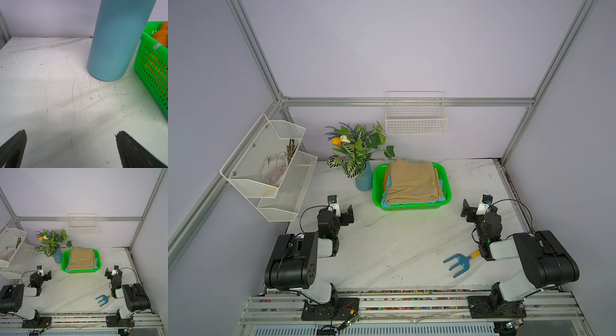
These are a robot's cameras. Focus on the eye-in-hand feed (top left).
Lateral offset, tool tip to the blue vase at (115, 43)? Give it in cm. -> It's 7.5 centimeters to the right.
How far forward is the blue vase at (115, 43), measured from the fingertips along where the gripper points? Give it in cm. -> 11.9 centimeters ahead.
